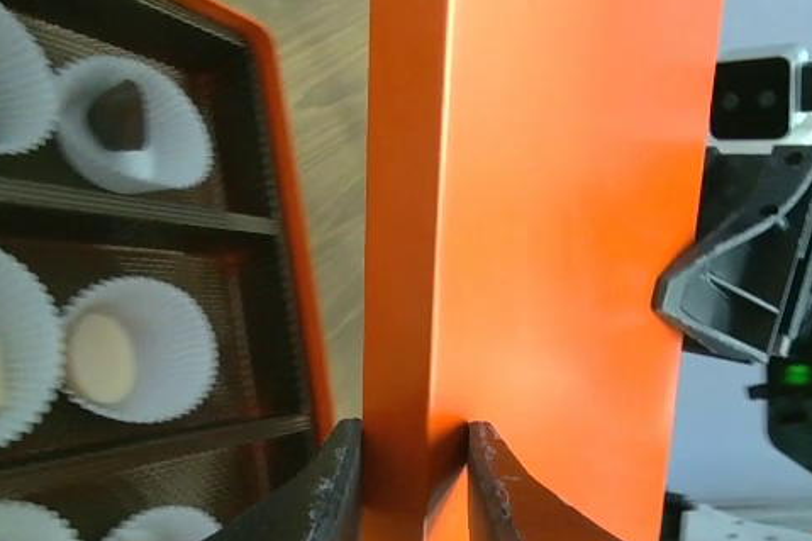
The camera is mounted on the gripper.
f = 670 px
What width must the gripper clear to close on the small dark brown chocolate at (116, 114)?
=> 25mm
